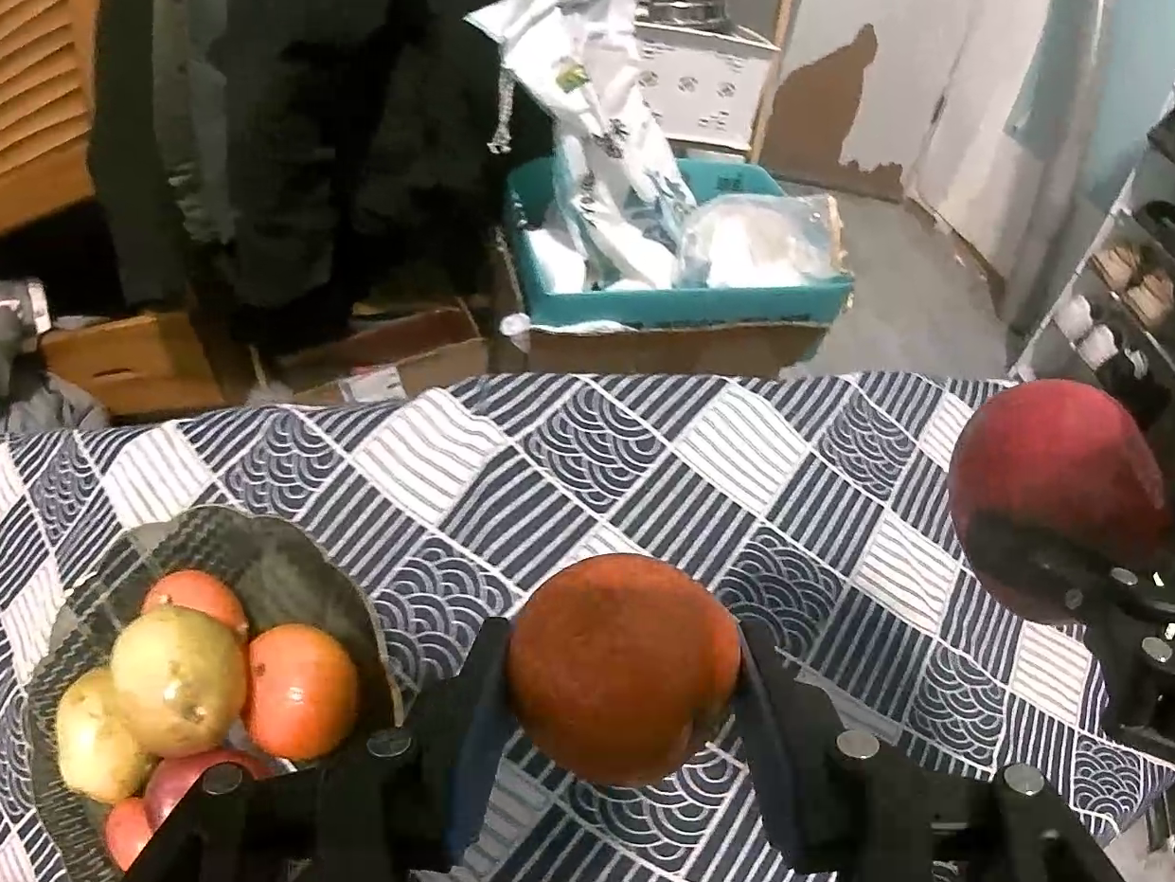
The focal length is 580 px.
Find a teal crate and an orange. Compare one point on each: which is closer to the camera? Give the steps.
Teal crate: pixel (530, 187), depth ≈ 59.3 cm
Orange: pixel (620, 653), depth ≈ 9.6 cm
Compare the depths: 9.6 < 59.3
Closer to the camera: orange
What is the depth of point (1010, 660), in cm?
33.0
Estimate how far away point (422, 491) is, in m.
0.326
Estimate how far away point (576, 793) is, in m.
0.242
